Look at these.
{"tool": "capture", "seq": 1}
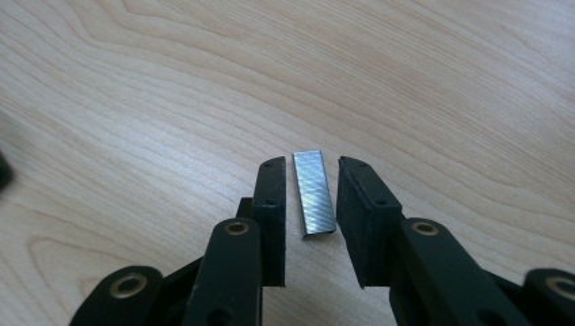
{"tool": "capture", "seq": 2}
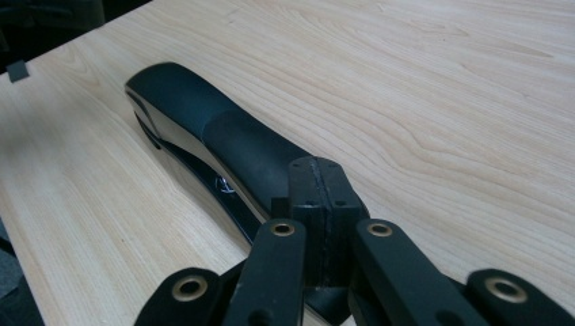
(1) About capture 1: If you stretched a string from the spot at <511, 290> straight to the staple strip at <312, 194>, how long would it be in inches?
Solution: Roughly 2.4 in
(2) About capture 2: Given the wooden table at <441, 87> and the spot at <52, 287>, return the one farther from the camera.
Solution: The wooden table at <441, 87>
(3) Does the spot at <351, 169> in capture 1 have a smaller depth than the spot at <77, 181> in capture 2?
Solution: Yes
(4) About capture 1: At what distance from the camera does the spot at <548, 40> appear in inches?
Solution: Roughly 6.7 in
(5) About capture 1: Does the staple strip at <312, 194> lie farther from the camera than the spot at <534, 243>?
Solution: No
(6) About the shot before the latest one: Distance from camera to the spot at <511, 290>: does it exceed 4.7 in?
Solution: No
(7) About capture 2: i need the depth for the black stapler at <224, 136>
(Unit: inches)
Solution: Roughly 6.9 in
